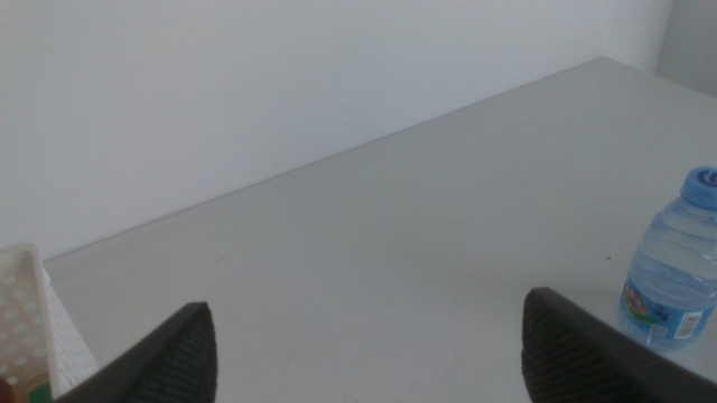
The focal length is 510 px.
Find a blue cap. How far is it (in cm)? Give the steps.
Pixel: (700, 180)
Endpoints: (699, 167), (699, 206)
Size in pixels = 206 - 167 = 39 px
Actual size ≈ 2.9 cm
Depth = focal length * actual size / size in pixels = 510 * 2.9 / 39 = 37.9 cm
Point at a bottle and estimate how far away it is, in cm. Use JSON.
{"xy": [668, 298], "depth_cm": 38.4}
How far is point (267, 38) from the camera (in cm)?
58.9
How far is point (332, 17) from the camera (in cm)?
61.2
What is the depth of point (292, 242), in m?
0.580
